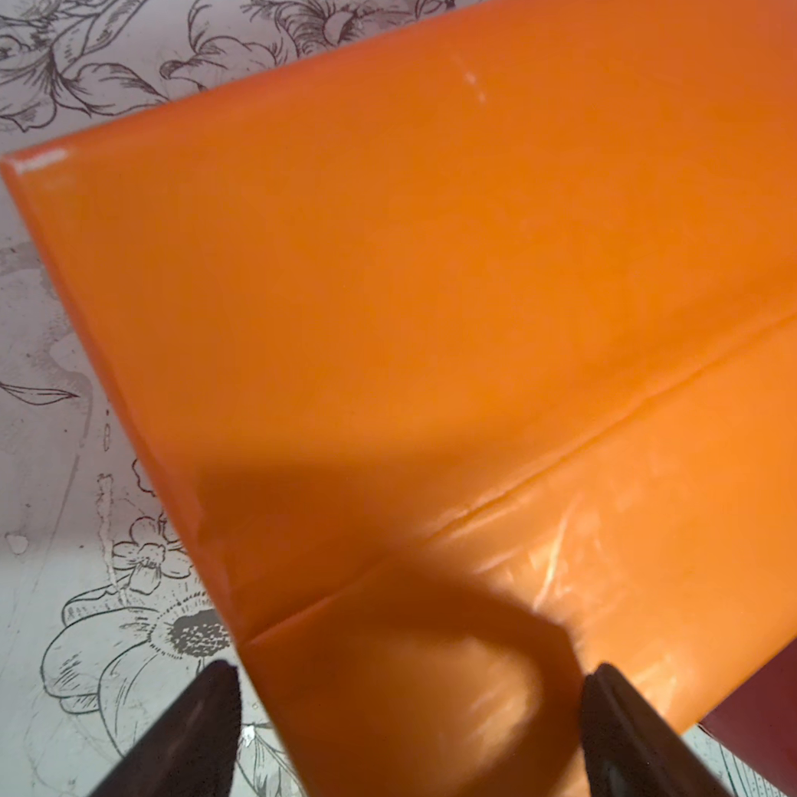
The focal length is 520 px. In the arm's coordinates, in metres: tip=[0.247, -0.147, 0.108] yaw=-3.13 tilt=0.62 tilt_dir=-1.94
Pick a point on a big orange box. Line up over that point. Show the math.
Big orange box: at (499, 308)
Where the gripper would land: (412, 693)
Error right in the picture ≈ 0.013 m
Error up in the picture ≈ 0.066 m
Picture right, in the arm's axes = (cos(yaw), sin(yaw)) = (cos(-3.13), sin(-3.13)) = (-1.000, -0.012)
Picture up, in the arm's axes = (-sin(yaw), cos(yaw)) = (0.012, -1.000)
Move = error right * picture right + error up * picture up = 0.013 * (-1.000, -0.012) + 0.066 * (0.012, -1.000) = (-0.012, -0.066) m
New position = tip + move = (0.247, -0.147) + (-0.012, -0.066) = (0.235, -0.213) m
Length of the move = sqrt((-0.012)^2 + (-0.066)^2) = 0.067 m
Lined up before moving (within 0.02 m)? 0.067 >= 0.02, so no
